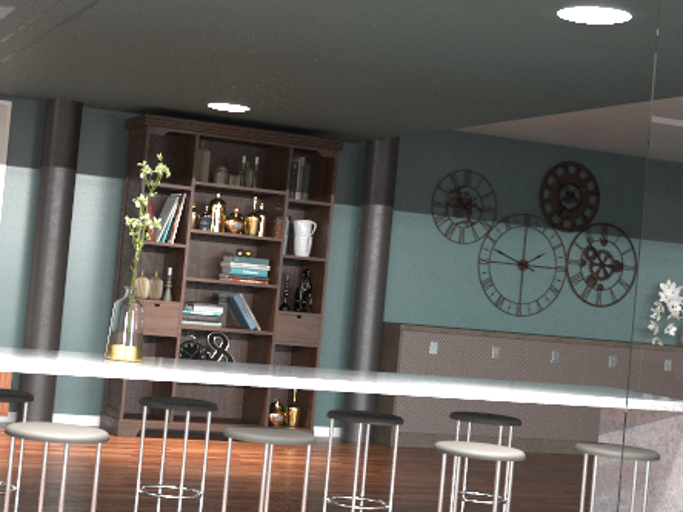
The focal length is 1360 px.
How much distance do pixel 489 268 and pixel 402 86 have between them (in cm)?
344

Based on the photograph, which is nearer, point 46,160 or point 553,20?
point 553,20

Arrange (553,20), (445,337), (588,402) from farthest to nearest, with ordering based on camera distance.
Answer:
(445,337) > (588,402) > (553,20)

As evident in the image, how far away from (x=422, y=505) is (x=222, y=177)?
9.29 ft

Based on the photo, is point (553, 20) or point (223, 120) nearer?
point (553, 20)

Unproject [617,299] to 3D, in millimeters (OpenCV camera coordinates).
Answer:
(2079, 324, 10383)

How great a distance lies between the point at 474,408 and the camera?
942 cm

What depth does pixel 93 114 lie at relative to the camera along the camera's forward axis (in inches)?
342

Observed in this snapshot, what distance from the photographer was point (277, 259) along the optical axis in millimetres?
8740

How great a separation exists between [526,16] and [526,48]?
0.61 meters

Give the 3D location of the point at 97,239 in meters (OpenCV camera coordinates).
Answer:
(-1.57, -0.11, 8.72)

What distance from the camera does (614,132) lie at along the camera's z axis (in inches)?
362

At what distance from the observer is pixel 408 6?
189 inches

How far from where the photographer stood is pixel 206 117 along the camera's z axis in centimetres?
868

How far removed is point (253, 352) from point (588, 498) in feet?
8.23

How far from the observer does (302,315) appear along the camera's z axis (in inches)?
345

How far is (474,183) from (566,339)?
1283mm

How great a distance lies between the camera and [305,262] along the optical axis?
360 inches

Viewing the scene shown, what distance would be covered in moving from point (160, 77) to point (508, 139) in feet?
11.9

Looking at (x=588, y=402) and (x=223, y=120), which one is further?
(x=223, y=120)

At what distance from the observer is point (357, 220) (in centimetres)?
948

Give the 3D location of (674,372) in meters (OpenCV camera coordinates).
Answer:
(0.82, 0.29, 3.40)

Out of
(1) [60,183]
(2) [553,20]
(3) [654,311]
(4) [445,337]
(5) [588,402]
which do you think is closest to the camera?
(3) [654,311]
